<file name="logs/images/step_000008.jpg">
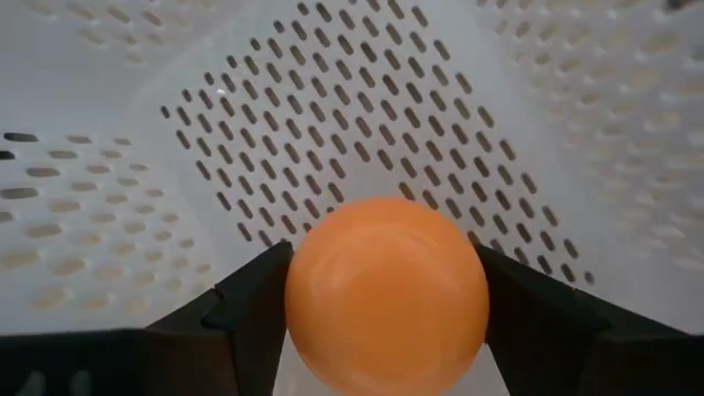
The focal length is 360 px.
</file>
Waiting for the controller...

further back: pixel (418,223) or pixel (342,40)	pixel (342,40)
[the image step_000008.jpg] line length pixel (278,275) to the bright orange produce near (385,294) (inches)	1.2
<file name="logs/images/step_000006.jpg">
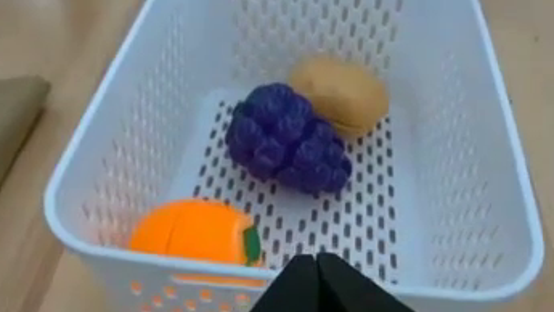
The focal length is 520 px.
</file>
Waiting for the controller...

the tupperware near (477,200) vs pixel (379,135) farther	pixel (379,135)
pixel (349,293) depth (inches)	3.2
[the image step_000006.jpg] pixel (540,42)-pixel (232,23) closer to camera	pixel (232,23)
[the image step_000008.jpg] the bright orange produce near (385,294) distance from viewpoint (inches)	2.7
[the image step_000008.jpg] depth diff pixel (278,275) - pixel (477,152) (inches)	-1.5
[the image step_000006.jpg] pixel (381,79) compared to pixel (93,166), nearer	pixel (93,166)
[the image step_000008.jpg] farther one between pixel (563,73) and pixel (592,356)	pixel (563,73)
